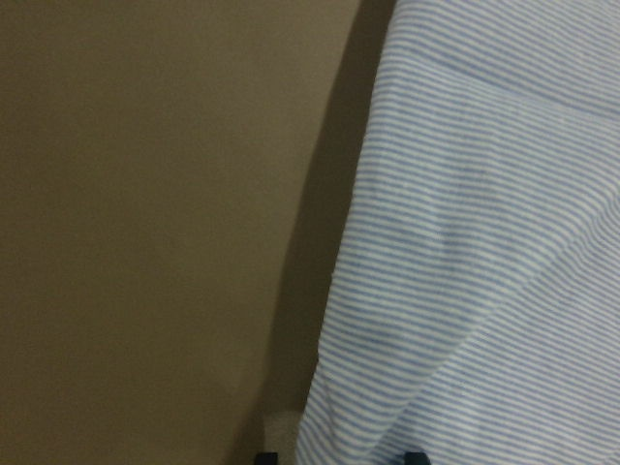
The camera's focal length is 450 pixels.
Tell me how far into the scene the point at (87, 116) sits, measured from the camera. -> ~13.7 cm
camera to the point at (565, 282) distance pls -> ~16.4 cm
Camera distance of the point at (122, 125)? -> ~13.9 cm
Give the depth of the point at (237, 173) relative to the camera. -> ~14.9 cm
